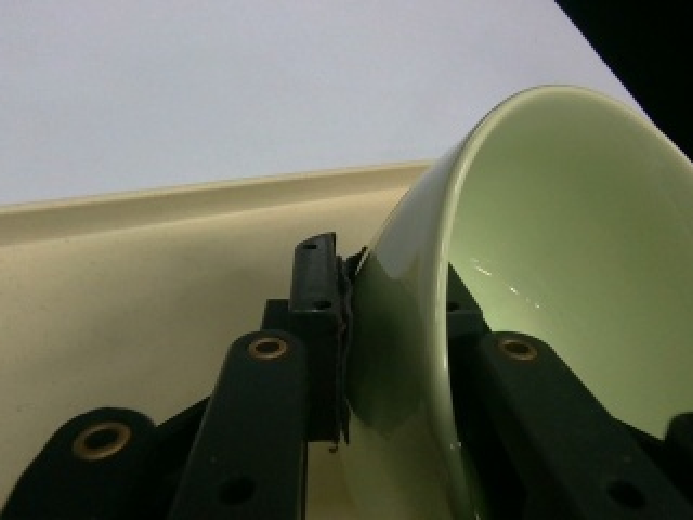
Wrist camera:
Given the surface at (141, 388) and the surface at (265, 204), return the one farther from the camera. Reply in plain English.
The surface at (265, 204) lies farther out.
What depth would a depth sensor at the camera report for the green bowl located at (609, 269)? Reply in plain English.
The camera is 0.171 m from the green bowl located at (609, 269).
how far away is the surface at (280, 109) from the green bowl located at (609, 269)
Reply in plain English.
The distance is about 0.161 m.
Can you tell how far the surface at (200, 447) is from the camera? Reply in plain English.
About 0.053 m from the camera.
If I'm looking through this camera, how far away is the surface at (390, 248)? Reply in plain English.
Estimated at 0.092 m.
